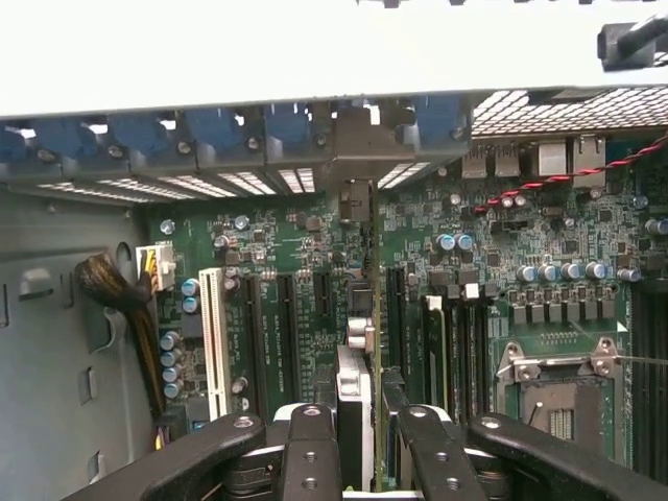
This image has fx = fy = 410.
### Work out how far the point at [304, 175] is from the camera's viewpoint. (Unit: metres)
approx. 0.156 metres

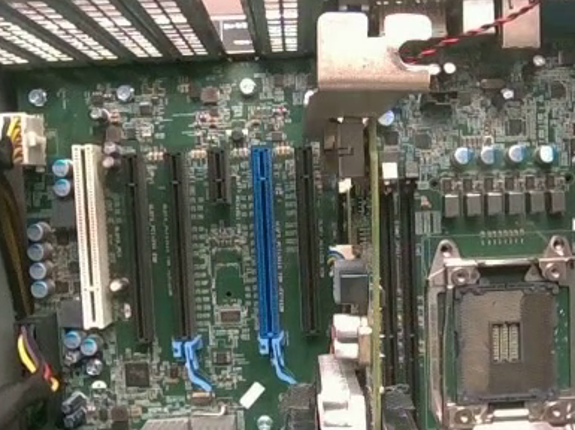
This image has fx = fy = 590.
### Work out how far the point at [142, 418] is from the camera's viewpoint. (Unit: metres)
approx. 0.289 metres

